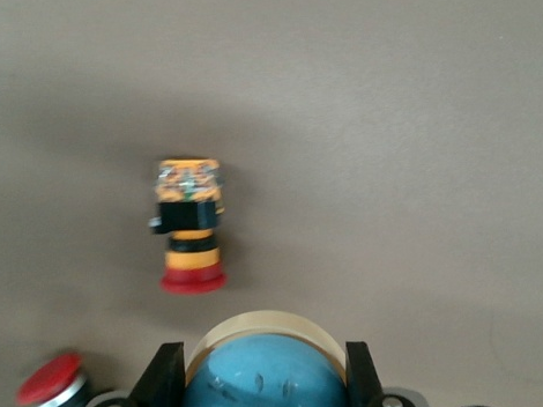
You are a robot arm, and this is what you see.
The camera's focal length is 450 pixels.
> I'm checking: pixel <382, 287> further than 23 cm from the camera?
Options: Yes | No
Yes
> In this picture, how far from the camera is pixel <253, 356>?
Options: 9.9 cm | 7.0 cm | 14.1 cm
14.1 cm
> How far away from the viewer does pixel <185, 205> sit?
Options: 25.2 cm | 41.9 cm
25.2 cm
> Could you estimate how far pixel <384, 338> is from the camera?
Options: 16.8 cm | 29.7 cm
29.7 cm
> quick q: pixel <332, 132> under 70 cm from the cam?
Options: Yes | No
Yes
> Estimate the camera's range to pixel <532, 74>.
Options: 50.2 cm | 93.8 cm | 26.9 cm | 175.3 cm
26.9 cm
